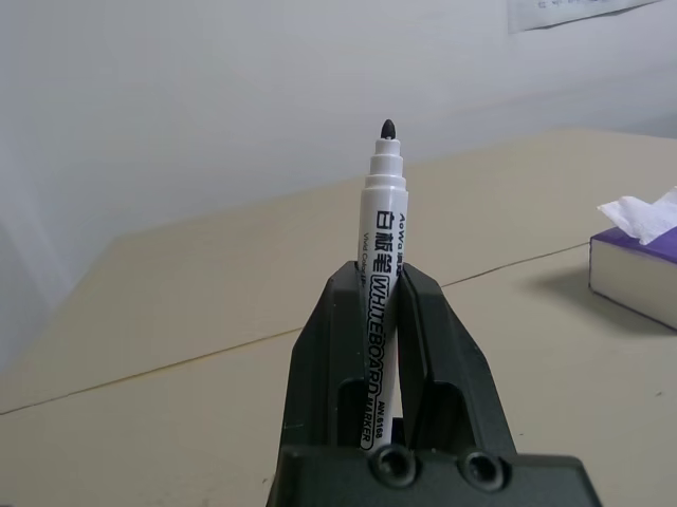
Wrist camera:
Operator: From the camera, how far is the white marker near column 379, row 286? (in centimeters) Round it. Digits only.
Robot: 12
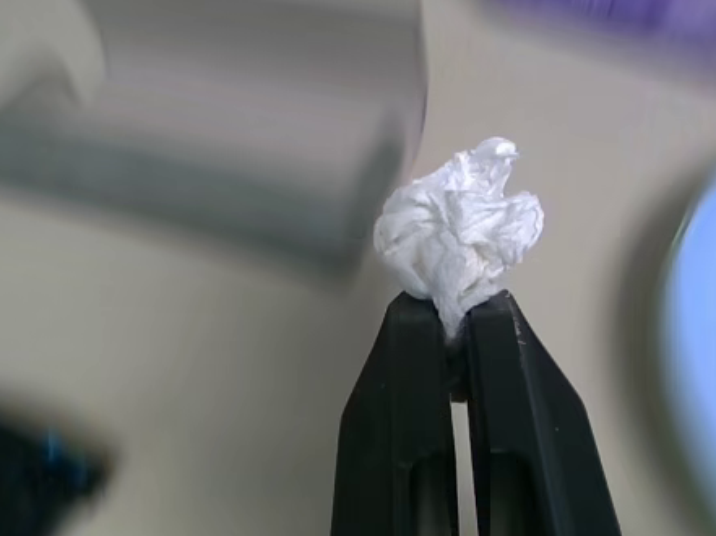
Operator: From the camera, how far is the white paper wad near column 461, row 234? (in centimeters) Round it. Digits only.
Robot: 11
